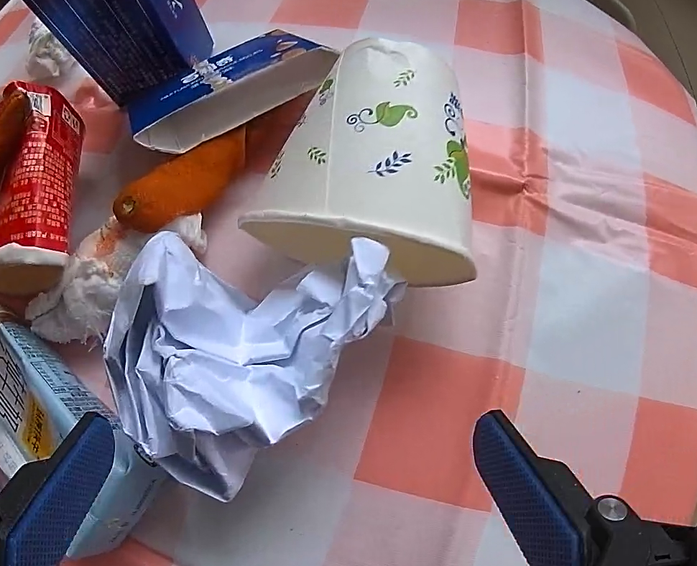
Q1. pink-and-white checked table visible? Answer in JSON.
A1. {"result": true}

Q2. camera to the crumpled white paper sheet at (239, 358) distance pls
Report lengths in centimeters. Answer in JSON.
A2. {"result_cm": 11.3}

